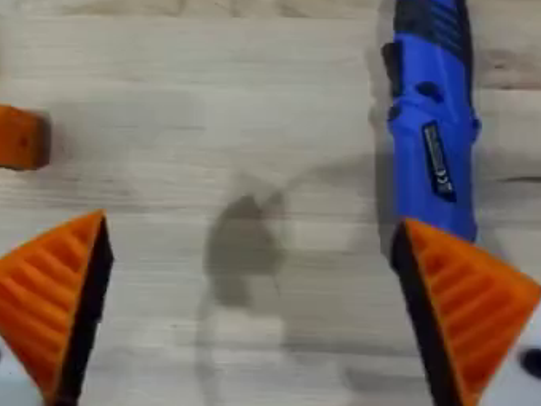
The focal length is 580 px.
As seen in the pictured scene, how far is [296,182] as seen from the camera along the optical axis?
396mm

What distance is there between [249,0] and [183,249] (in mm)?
176

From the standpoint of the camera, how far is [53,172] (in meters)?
0.402

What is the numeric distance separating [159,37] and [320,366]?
25.1 cm

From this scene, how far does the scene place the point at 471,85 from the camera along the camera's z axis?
36.5 cm

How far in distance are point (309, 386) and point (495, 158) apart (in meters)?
0.196

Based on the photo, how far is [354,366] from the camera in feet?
1.290

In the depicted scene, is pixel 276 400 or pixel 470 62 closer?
pixel 470 62

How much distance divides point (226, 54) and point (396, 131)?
0.128 metres

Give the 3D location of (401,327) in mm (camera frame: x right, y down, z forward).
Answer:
(87, 83, 392)

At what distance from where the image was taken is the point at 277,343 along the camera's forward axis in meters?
0.395

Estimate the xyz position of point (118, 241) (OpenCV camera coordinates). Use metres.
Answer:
(-0.106, 0.027, 0.400)

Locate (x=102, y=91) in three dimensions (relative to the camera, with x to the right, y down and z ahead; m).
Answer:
(-0.117, -0.078, 0.402)

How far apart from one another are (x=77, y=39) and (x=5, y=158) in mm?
104

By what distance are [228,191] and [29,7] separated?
0.192m

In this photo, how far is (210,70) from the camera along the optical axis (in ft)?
1.308

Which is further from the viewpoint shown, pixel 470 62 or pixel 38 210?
pixel 38 210

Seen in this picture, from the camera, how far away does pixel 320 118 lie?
15.58 inches

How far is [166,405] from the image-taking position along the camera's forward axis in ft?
1.305

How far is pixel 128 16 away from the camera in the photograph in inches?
15.81

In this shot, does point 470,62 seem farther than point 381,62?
No
